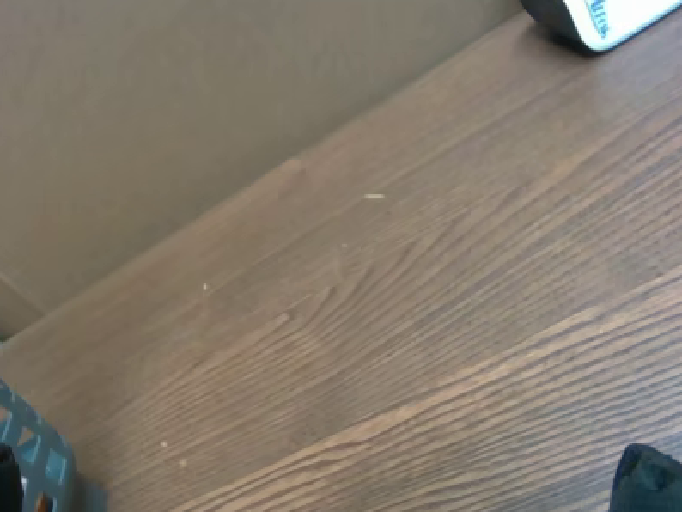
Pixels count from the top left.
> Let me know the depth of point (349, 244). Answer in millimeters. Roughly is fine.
419 millimetres
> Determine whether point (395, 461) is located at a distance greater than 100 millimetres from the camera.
Yes
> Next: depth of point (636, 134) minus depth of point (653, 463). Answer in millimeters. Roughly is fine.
256 millimetres
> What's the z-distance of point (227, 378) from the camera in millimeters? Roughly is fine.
379 millimetres
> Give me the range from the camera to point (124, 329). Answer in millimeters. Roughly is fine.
525 millimetres
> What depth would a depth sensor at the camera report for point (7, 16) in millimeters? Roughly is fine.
523 millimetres
